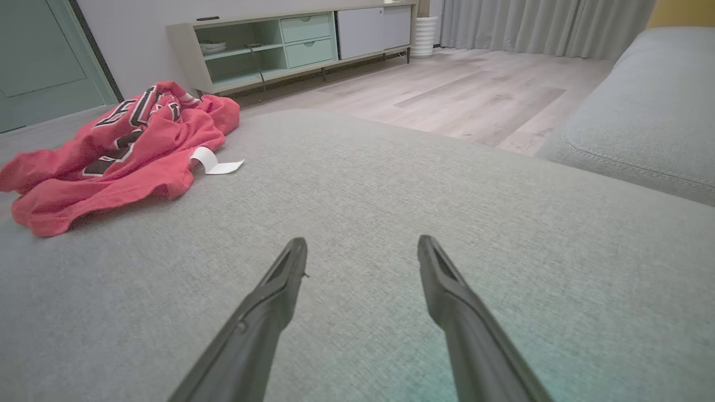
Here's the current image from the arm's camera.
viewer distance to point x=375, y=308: 14 cm
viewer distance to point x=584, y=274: 14 cm
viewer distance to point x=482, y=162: 26 cm
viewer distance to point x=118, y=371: 13 cm
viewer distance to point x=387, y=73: 236 cm
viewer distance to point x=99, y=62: 145 cm
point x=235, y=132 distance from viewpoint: 38 cm
